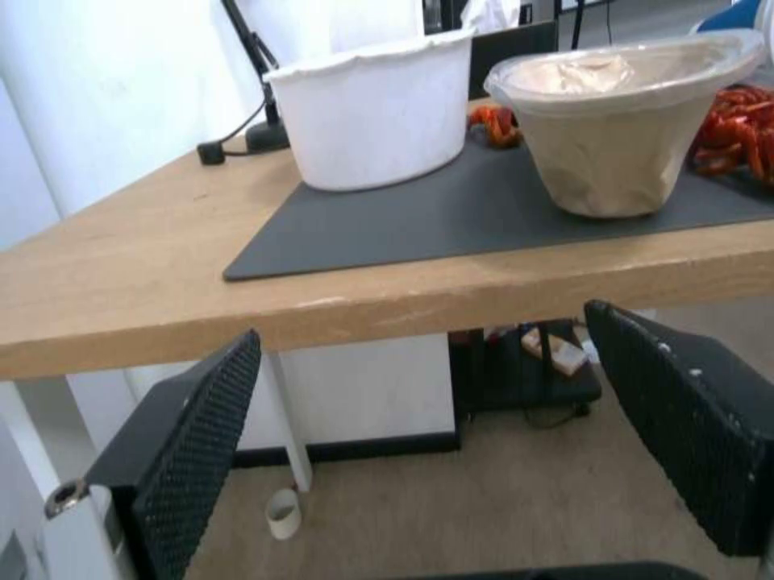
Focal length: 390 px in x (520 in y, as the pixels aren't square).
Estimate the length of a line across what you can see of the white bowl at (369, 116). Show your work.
True size: about 17.8 cm
Edges: (288, 135), (467, 95)
Size in pixels = sqrt((467 - 288)^2 + (135 - 95)^2) = 183 px
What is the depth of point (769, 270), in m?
0.19
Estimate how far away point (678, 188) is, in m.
0.26
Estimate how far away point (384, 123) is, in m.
0.34
